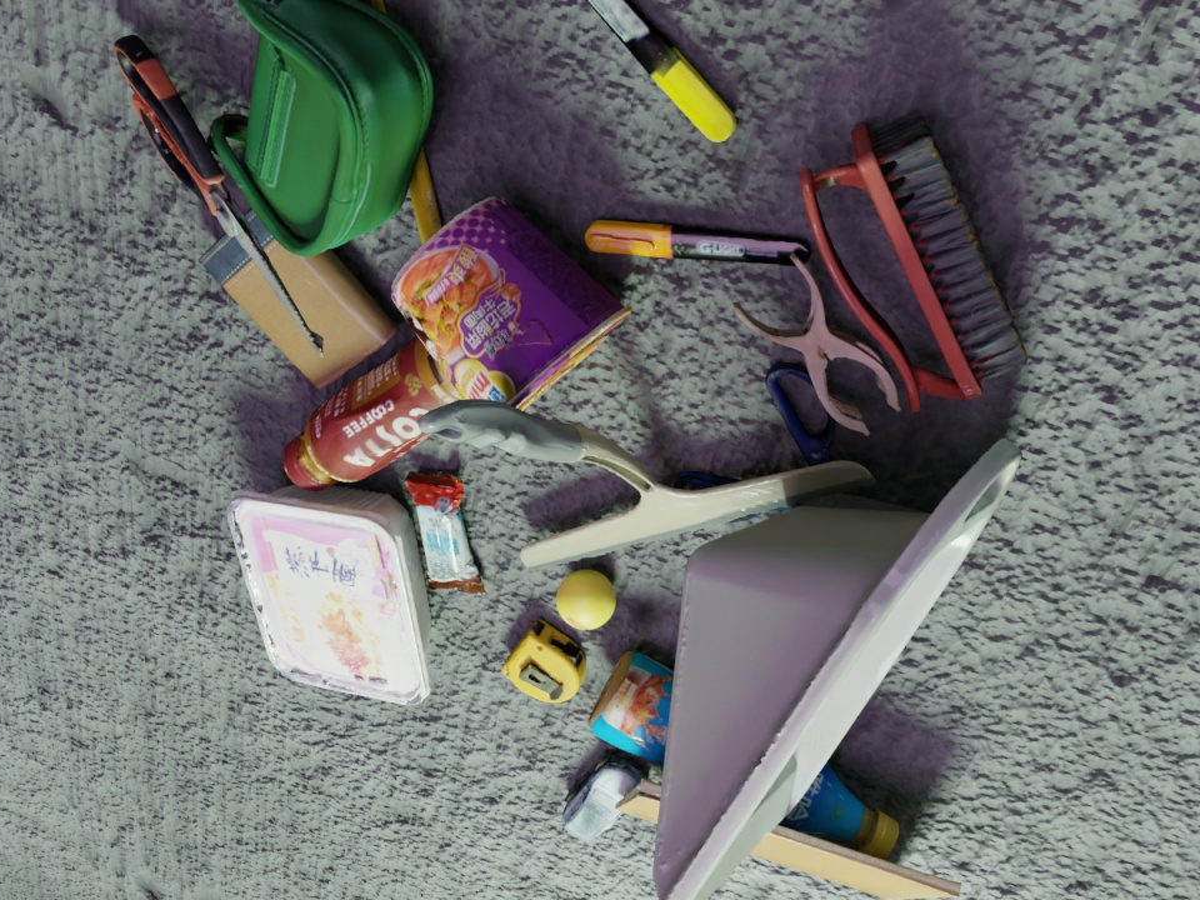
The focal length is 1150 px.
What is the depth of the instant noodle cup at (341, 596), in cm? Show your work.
Opposite edges: (333, 488), (333, 690)
Actual span ≈ 14.7 cm
Span in pixels = 690 - 488 = 202 px
Distance = focal length · actual span / span in pixels = 1150 · 14.7 / 202 = 83.7 cm
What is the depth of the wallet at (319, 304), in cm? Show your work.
Opposite edges: (221, 237), (348, 371)
Actual span ≈ 11.7 cm
Span in pixels = √((348 - 221)² + (371 - 237)²) = 185 px
Distance = focal length · actual span / span in pixels = 1150 · 11.7 / 185 = 72.7 cm
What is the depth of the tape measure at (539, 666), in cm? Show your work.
Opposite edges: (516, 644), (580, 688)
Actual span ≈ 5.6 cm
Span in pixels = √((580 - 516)² + (688 - 644)²) = 78 px
Distance = focal length · actual span / span in pixels = 1150 · 5.6 / 78 = 82.6 cm
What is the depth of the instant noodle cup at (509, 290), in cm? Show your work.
Opposite edges: (427, 241), (562, 376)
Actual span ≈ 10.6 cm
Span in pixels = √((562 - 427)² + (376 - 241)²) = 191 px
Distance = focal length · actual span / span in pixels = 1150 · 10.6 / 191 = 63.8 cm
